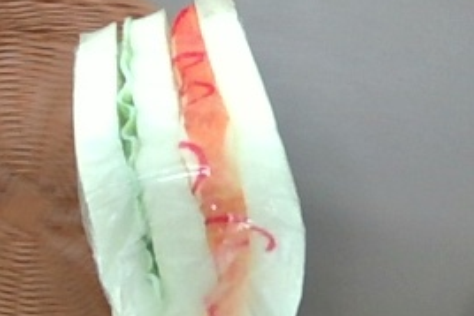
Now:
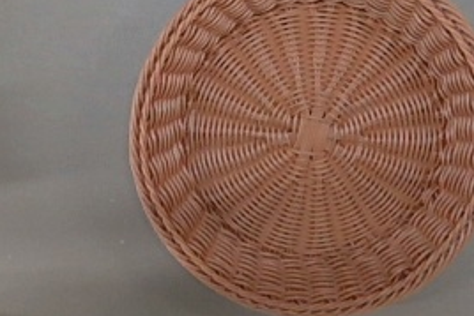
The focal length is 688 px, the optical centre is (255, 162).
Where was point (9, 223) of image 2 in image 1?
out of view
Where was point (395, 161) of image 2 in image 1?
hidden
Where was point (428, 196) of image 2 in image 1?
out of view
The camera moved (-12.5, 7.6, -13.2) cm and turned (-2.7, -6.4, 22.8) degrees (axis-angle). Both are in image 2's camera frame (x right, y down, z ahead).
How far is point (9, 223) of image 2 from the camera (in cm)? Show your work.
Same point in image 1: out of view, so can't triangulate
Depth ≈ 61.6 cm
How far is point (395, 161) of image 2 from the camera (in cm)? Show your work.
Same point in image 1: hidden, so can't triangulate
Depth ≈ 58.0 cm
